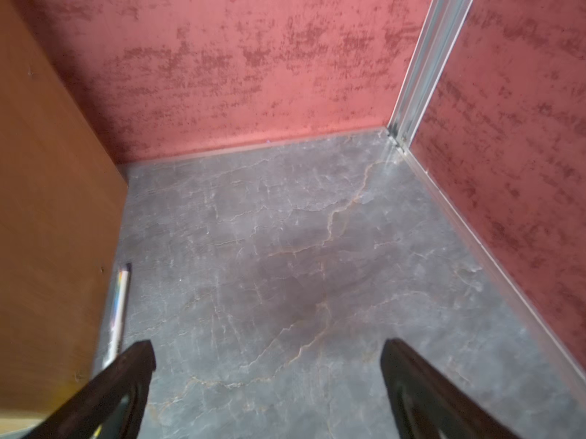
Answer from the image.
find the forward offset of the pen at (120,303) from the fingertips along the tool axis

125 mm.

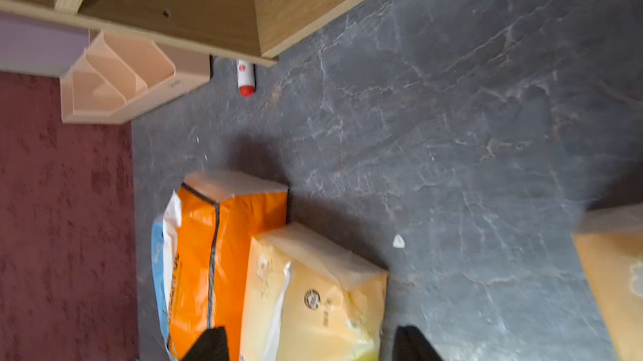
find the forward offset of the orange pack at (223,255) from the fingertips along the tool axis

142 mm.

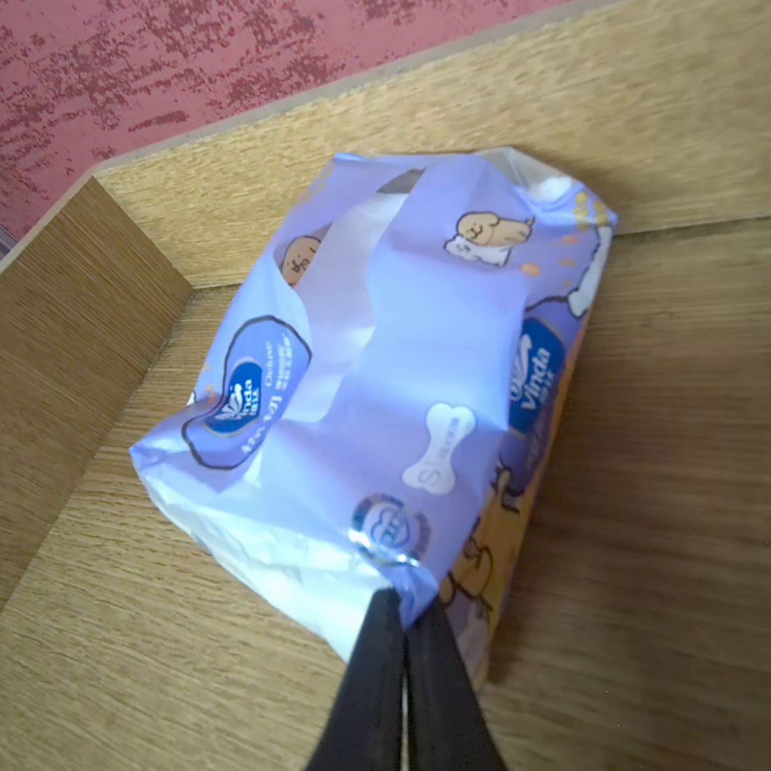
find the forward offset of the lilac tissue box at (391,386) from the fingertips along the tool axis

33 mm.

